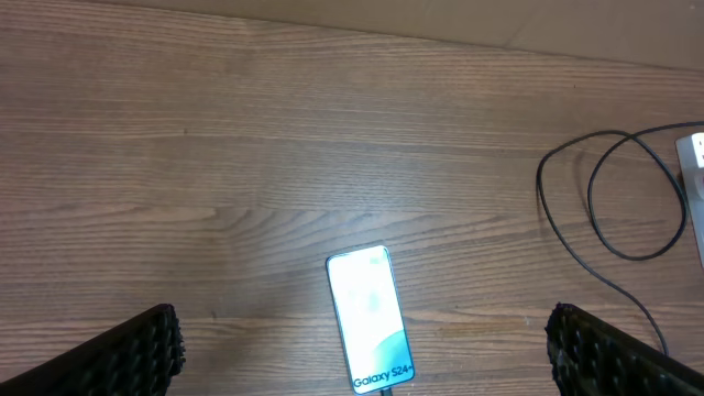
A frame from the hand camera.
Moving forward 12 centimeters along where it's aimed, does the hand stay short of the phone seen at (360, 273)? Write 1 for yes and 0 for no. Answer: 1
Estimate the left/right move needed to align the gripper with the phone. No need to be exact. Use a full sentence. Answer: The side-to-side move that centers the gripper on the phone is 1 centimeter to the right.
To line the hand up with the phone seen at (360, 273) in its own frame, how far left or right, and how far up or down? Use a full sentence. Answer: The in-plane displacement from the gripper axis to the phone seen at (360, 273) amounts to 0.9 centimeters to the right and 19.4 centimeters down.
